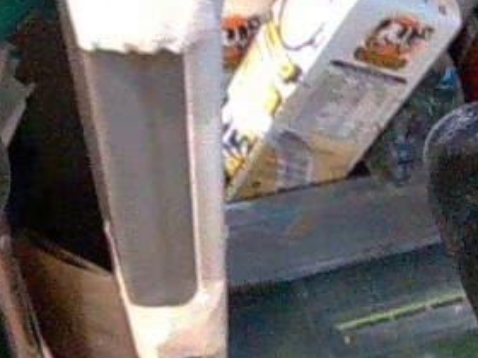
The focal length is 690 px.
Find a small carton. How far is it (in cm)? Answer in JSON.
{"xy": [364, 14], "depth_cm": 33.9}
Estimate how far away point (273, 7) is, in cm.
39.4
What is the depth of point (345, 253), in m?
0.473
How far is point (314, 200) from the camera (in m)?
0.418
